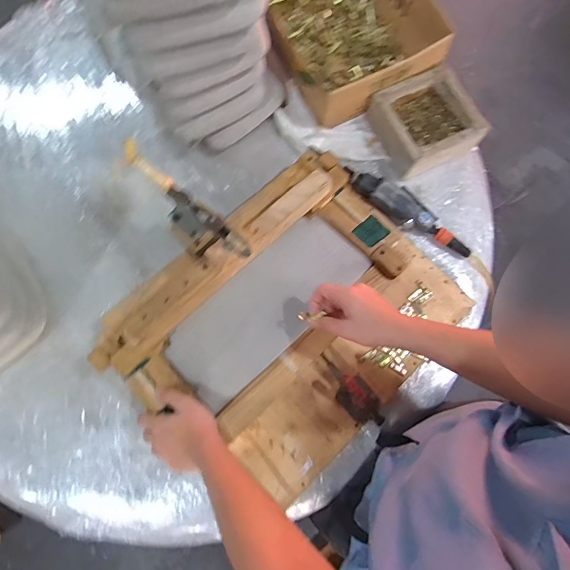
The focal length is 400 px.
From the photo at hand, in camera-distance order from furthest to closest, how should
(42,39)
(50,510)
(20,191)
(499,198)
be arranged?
(499,198), (42,39), (20,191), (50,510)

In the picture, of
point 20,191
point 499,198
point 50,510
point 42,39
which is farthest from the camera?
point 499,198

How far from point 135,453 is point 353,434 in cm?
37.3

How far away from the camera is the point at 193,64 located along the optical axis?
60.3 centimetres

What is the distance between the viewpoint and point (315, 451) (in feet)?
2.19

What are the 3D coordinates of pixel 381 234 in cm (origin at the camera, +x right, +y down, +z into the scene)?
(17.2, -9.0, 71.6)

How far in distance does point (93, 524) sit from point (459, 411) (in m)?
0.62

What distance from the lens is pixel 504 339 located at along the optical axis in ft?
5.69

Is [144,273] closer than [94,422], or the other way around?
[94,422]

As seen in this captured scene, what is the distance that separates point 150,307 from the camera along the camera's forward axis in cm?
60.2

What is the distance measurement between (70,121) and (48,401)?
55.1cm

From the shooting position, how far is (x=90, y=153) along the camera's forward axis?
2.646 ft

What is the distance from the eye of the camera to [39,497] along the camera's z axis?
2.199ft

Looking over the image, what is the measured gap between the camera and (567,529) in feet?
0.79

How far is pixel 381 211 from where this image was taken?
0.77m

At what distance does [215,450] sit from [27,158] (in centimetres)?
69.1

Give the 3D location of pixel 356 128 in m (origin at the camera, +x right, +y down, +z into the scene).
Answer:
(0.145, -0.319, 0.823)

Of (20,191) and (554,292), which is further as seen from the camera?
(554,292)

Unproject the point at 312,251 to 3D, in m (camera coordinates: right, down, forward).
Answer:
(0.048, -0.058, 0.704)

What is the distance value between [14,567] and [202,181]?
147.9cm

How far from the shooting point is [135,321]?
59.5 cm

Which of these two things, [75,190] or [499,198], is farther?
[499,198]

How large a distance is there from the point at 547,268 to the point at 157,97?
1.62 metres
